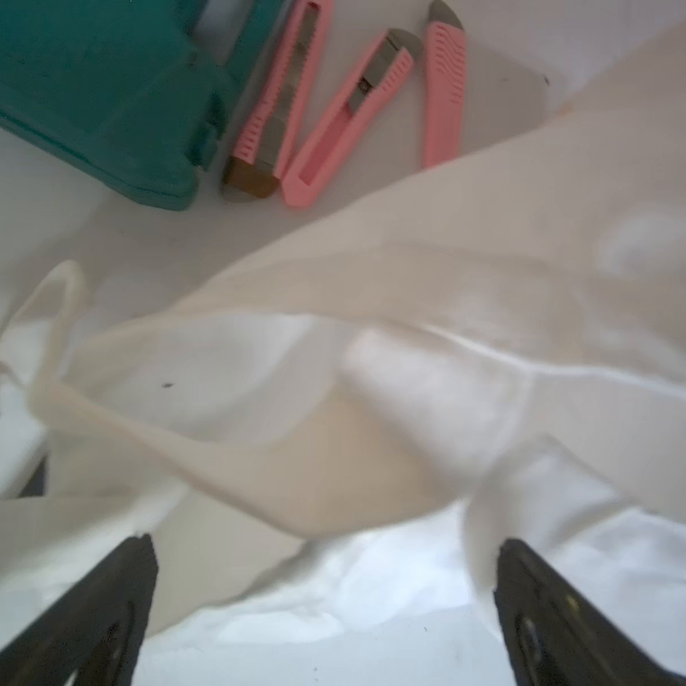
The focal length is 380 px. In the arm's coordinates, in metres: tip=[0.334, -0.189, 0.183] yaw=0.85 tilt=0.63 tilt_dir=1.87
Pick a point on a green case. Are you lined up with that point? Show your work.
Green case: at (95, 77)
Going straight down, the gripper lands at: (233, 438)
Offset right in the picture ≈ -0.075 m
Offset up in the picture ≈ 0.171 m
Picture right, in the arm's axes = (cos(yaw), sin(yaw)) = (cos(0.85), sin(0.85)) = (0.660, 0.751)
Picture up, in the arm's axes = (-sin(yaw), cos(yaw)) = (-0.751, 0.660)
Move = offset right · picture right + offset up · picture up = -0.075 · (0.660, 0.751) + 0.171 · (-0.751, 0.660) = (-0.178, 0.057) m
New position = tip + move = (0.334, -0.189) + (-0.178, 0.057) = (0.156, -0.132) m
Distance to move = √((-0.178)² + 0.057²) = 0.187 m
Lined up (within 0.02 m)? 0.187 ≥ 0.02, so no
